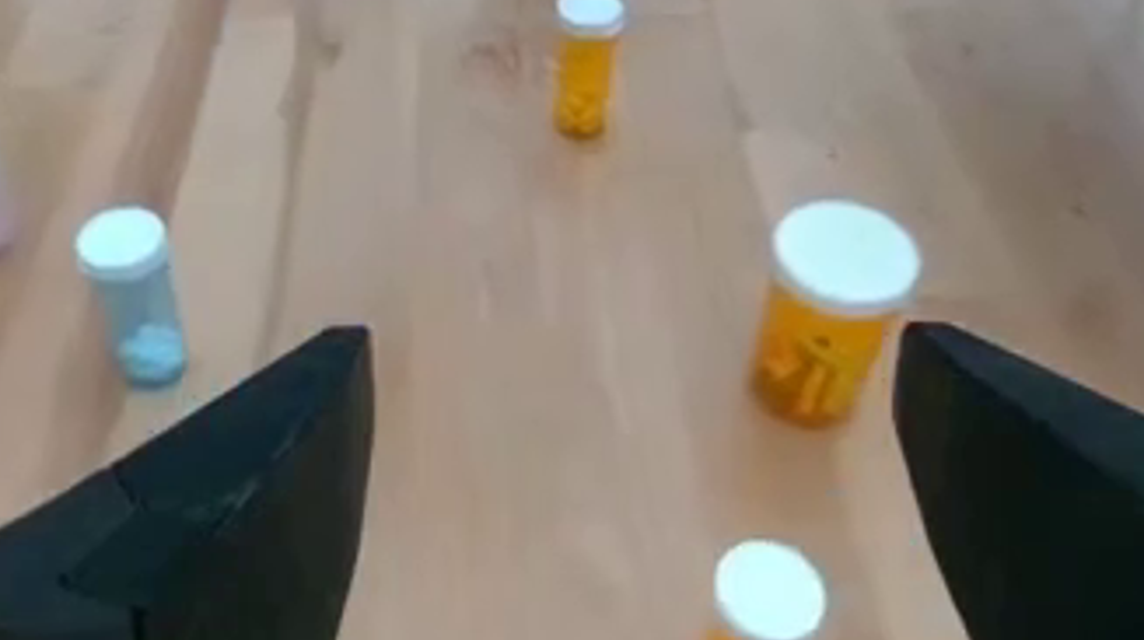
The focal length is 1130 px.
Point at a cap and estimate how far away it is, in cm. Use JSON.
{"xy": [771, 592], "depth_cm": 26.8}
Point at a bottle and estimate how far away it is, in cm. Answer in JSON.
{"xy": [124, 236], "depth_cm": 34.4}
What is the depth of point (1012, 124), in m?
0.51
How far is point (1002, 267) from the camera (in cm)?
43.8
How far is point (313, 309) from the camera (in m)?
0.41
